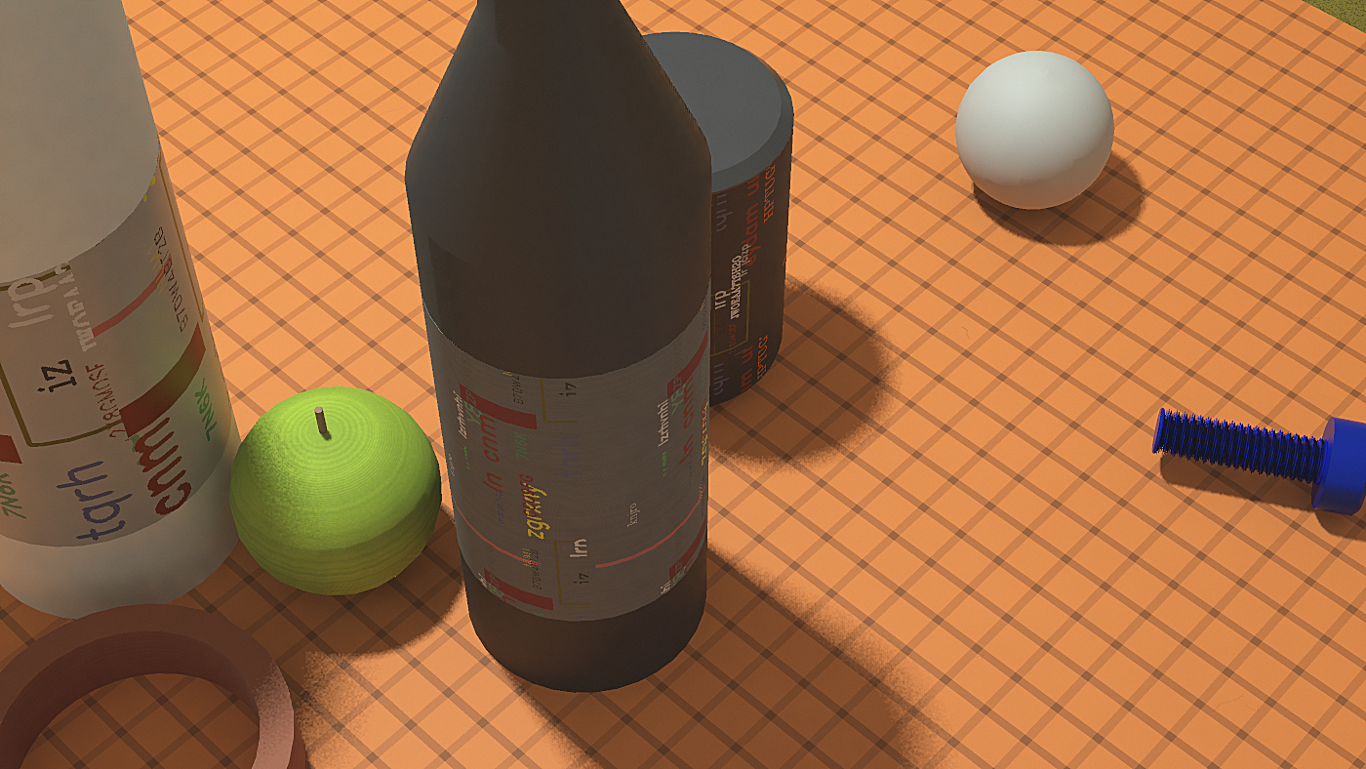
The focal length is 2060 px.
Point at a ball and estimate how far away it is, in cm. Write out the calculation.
Location: (1034, 130)
Endpoints: (978, 186), (1091, 73)
Size in the image = sqrt((1091 - 978)^2 + (186 - 73)^2) = 160 px
Real size: about 5.6 cm
Distance = focal length * real size / size in the image = 2060 * 5.6 / 160 = 72.1 cm
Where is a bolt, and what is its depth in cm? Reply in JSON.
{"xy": [1277, 454], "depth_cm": 66.2}
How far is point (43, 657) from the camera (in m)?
0.609
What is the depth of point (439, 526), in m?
0.668
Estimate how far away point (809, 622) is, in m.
0.645
